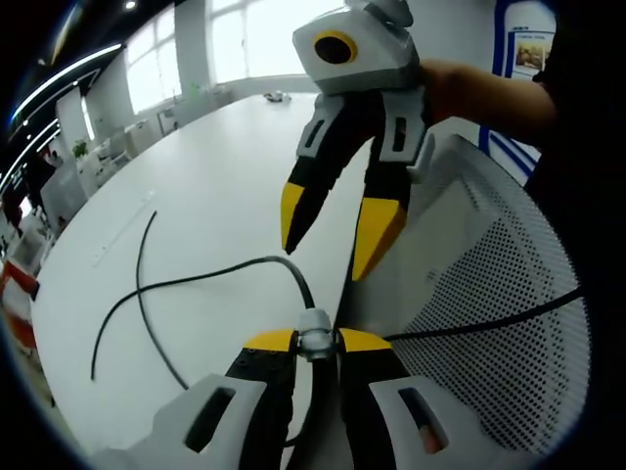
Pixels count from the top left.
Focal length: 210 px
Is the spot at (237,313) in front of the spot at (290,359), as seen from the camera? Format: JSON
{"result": false}
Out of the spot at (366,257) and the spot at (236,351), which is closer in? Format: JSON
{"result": "spot at (366,257)"}
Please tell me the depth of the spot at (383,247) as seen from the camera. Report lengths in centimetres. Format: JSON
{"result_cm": 10.5}
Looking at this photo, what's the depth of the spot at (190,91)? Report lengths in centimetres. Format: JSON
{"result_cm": 186.0}
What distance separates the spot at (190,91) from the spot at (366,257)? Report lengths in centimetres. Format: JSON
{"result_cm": 312.9}
